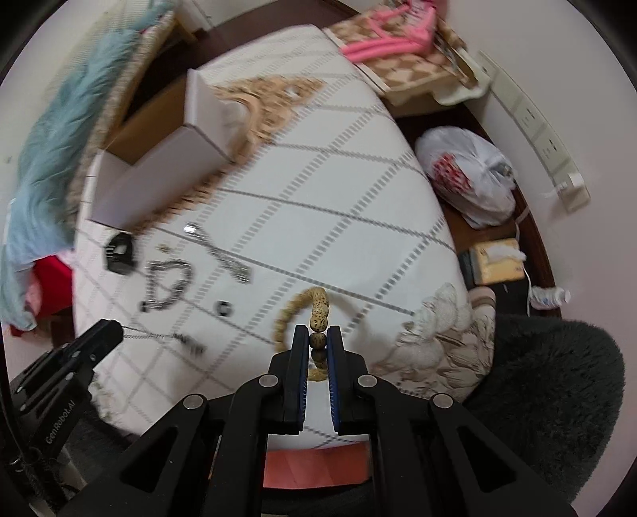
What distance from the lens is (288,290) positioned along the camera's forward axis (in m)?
0.19

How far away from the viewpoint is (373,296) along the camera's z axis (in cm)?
17.6

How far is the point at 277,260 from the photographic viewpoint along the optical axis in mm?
198

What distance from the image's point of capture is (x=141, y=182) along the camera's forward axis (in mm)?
191

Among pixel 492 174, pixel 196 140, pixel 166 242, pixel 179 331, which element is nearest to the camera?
pixel 196 140

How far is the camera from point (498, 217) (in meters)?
0.49

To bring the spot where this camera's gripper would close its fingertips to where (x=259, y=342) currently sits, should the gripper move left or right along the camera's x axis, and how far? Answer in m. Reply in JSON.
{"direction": "left", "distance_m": 0.048}

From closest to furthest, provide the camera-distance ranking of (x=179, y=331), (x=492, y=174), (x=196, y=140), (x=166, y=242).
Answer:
(x=196, y=140), (x=179, y=331), (x=166, y=242), (x=492, y=174)

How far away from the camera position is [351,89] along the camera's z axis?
0.21 meters

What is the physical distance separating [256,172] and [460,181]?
0.43m

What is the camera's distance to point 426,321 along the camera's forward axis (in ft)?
0.54

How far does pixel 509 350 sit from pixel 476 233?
1.614 ft

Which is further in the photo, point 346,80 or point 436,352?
point 346,80

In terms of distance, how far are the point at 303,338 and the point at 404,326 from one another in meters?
0.09

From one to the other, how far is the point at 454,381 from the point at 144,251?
0.34 meters

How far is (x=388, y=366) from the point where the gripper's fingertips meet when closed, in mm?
71

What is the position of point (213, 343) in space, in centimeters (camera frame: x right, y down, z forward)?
(-9.3, 6.5, 20.1)

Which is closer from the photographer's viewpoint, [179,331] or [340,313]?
[340,313]

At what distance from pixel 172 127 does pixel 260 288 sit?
26.3 cm

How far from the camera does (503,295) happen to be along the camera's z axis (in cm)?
48.0

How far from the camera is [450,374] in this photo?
152 millimetres

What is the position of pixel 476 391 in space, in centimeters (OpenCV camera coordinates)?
(12.5, 9.5, 14.6)

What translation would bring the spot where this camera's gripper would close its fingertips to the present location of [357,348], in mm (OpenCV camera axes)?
(29, 21, 44)

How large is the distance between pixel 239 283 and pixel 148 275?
0.426ft

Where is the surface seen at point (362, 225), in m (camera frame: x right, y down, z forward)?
(0.035, -0.035, 0.186)

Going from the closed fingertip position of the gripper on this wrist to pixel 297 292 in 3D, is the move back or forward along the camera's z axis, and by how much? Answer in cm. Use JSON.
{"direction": "forward", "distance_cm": 6.1}

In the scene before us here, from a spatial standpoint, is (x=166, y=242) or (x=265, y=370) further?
(x=166, y=242)
